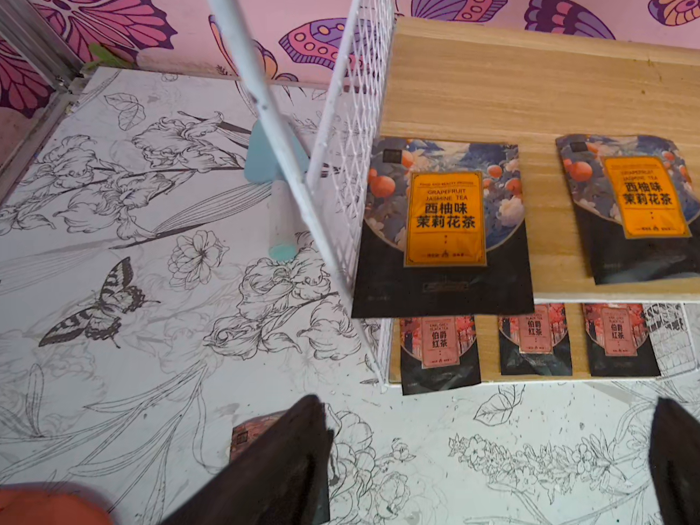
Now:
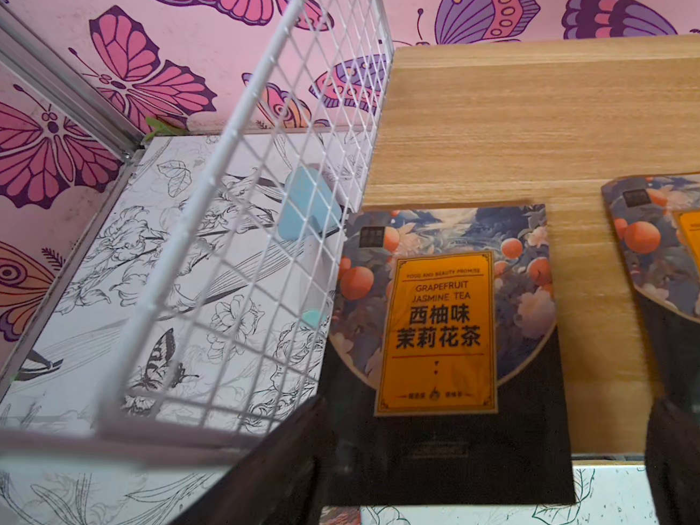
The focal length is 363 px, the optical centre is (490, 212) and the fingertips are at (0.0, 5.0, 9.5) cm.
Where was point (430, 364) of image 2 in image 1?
[441, 237]
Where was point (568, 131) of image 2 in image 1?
[533, 99]
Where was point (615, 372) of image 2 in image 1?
[559, 250]
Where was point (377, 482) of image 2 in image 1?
[407, 304]
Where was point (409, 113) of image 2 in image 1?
[412, 71]
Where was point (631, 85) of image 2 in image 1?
[578, 72]
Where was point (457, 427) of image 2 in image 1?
[460, 273]
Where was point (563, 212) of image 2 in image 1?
[529, 153]
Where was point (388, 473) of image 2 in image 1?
[414, 299]
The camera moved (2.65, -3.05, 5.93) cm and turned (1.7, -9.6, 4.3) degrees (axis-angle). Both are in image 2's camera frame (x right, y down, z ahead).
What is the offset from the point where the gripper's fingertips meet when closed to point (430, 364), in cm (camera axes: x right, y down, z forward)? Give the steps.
In image 1: (441, 237)
Lens distortion: small
Without the rotation = (441, 237) rotated by (-1.7, 9.6, -4.3) degrees = (504, 249)
Shift in y = 249 - 364 = -115 px
Pixels from centre = 249 - 212 = 37 px
Depth = (focal length * move down - pixels from centre * move ahead) / shift = (363 * (-3.05) - 37 * 5.93) / (-115) = (-1107.15 - 219.41) / (-115) = -1326.56 / (-115) = 11.5 cm
Right of the camera: about -1.9 cm
Down from the camera: about 4.6 cm
From the fingertips = (right, down, depth) - fingertips = (-1.9, 4.6, 11.5) - (0.0, 5.0, 9.5) = (-1.9, -0.4, 2.0) cm
Between the fingers? no
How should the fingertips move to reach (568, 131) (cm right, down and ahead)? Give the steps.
In image 1: (533, 99)
Lens distortion: small, but non-square pixels can throw off triangulation
Depth: about 17.8 cm
Right of the camera: about 3.8 cm
Down from the camera: about -3.7 cm
From the fingertips = (right, down, depth) - fingertips = (3.8, -3.7, 17.8) - (0.0, 5.0, 9.5) = (3.8, -8.7, 8.3) cm
Between the fingers? no
